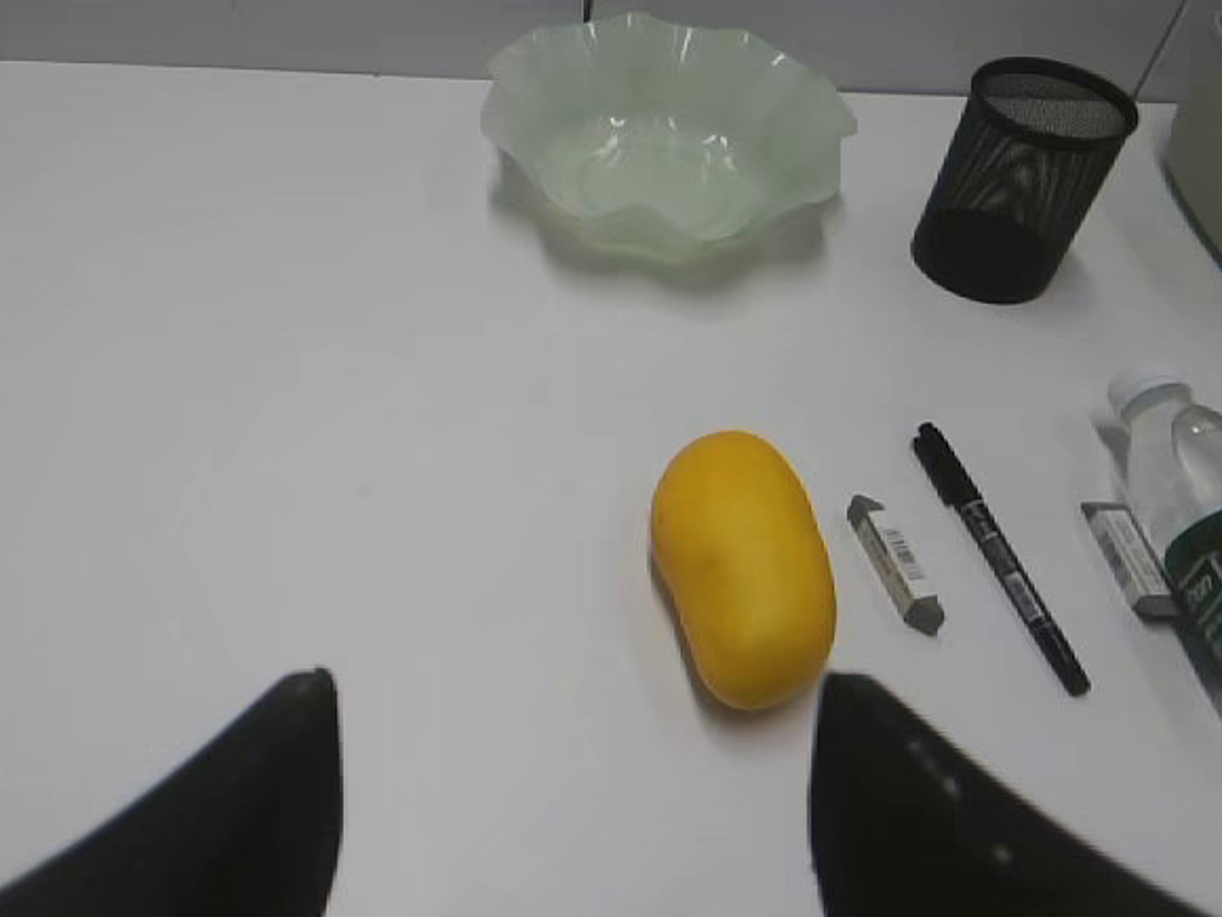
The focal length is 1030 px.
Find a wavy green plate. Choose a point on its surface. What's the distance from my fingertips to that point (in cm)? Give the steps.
Where the fingertips would meet: at (573, 774), depth ≈ 12.0 cm
Wavy green plate: at (666, 131), depth ≈ 64.5 cm
Ahead = object depth - fingertip depth = 64.5 - 12.0 = 52.5 cm
Right of the fingertips ≈ 7.0 cm
Down from the fingertips ≈ -24.4 cm
Straight-line distance = sqrt(ahead^2 + right^2 + down^2) = sqrt(52.5^2 + 7.0^2 + (-24.4)^2) = 58.3 cm
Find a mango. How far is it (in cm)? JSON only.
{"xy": [740, 566], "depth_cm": 37.5}
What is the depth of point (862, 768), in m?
0.101
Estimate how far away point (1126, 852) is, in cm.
36.6
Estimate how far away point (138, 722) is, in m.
0.370
